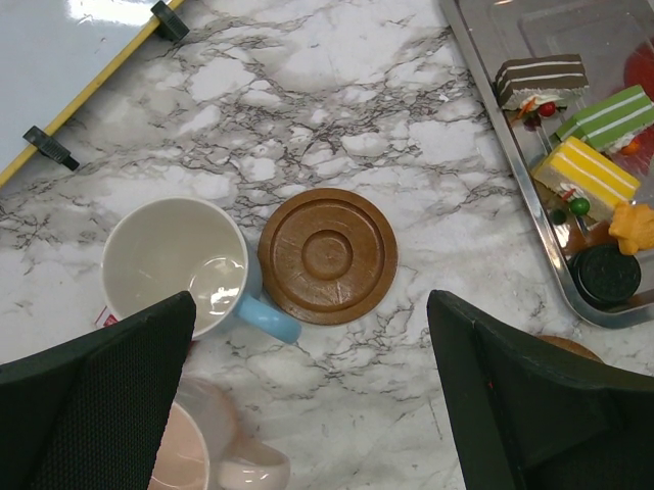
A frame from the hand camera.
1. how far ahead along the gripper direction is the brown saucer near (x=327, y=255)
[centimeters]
11.9 centimeters
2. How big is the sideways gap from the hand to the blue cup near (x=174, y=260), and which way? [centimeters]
10.4 centimeters left
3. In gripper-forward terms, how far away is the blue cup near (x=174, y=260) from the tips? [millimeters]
98 millimeters
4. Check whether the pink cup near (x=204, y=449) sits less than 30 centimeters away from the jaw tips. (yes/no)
yes
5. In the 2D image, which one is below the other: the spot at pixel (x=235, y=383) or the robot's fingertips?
the spot at pixel (x=235, y=383)
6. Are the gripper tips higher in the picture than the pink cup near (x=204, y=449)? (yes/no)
yes
